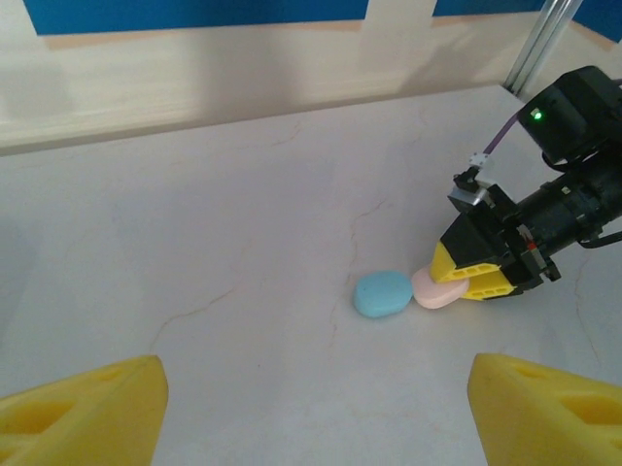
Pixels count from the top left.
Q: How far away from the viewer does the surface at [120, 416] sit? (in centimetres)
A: roughly 7.3 cm
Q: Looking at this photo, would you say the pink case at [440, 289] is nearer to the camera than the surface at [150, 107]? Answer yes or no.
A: yes
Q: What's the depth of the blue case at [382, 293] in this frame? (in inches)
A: roughly 14.6 in
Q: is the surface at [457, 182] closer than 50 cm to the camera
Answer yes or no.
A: yes
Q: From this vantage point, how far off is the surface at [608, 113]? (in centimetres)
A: roughly 29.4 cm
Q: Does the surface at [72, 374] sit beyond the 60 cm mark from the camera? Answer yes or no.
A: no
